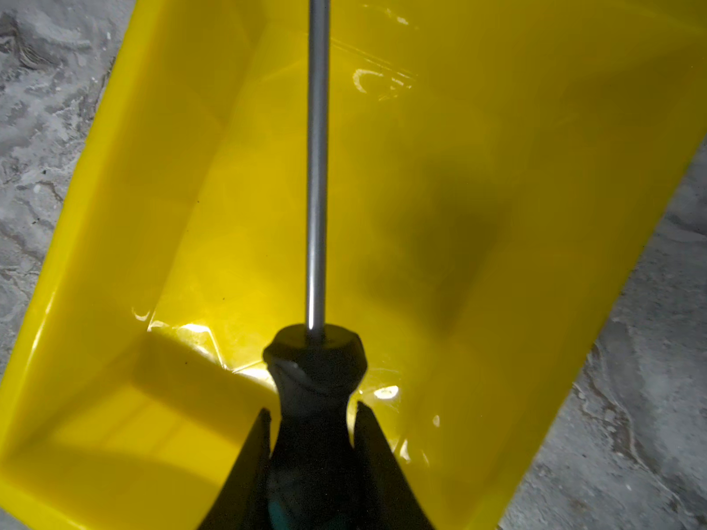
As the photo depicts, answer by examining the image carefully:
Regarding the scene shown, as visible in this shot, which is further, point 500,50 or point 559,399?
point 500,50

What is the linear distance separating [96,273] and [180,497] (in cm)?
9.9

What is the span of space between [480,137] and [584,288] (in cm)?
9.5

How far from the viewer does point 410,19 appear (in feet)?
0.411

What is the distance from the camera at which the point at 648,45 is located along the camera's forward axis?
0.103m

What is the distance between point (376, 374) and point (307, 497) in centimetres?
11.0

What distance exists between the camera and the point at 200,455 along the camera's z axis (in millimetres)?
148

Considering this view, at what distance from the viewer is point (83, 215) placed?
93mm

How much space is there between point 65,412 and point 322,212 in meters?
0.146

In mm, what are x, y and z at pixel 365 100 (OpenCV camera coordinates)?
(6, -83, 161)

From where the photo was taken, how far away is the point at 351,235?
0.545ft

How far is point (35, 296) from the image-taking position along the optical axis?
0.093 m

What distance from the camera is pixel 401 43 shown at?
0.140m

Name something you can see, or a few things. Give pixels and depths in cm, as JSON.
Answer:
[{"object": "screwdriver", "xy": [315, 184], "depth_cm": 7.7}]

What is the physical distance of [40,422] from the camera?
0.107 meters

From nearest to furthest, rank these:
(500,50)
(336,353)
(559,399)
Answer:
(336,353)
(559,399)
(500,50)

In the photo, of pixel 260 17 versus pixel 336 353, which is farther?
pixel 260 17

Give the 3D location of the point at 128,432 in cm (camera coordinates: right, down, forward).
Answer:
(-11.2, 7.8, 13.5)
